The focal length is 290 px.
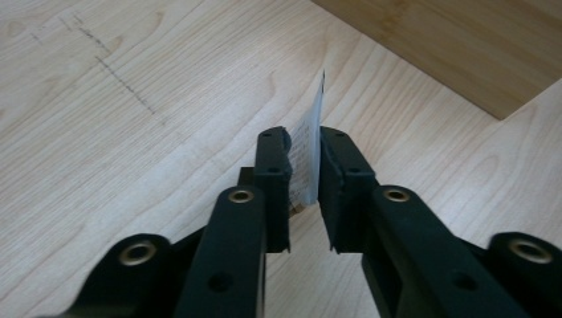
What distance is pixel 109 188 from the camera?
15.1 centimetres

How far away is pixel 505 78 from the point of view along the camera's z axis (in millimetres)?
154

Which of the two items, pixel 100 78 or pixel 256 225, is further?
pixel 100 78

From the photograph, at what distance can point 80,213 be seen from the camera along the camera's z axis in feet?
0.476

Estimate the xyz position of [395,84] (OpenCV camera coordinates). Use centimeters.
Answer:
(7.2, -4.8, 18.1)

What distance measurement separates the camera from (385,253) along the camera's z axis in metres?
0.072

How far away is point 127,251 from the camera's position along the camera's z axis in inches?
2.41

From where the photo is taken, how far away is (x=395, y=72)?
18.5 cm

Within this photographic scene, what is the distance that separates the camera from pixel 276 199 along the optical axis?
0.275 ft

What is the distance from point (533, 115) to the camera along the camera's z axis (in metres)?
0.174

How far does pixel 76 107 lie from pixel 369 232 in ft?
0.589

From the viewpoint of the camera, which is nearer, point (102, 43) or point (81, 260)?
point (81, 260)

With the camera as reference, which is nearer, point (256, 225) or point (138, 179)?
point (256, 225)

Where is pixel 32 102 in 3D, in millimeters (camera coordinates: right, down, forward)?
(-149, -34, 171)

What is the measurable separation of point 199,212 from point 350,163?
9.1 centimetres

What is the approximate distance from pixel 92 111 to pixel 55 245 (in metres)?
0.077

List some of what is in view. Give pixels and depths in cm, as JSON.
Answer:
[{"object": "bare wooden table", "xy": [100, 133], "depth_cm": 16.4}, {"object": "thin white tea packet", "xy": [308, 142], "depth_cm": 10.5}]
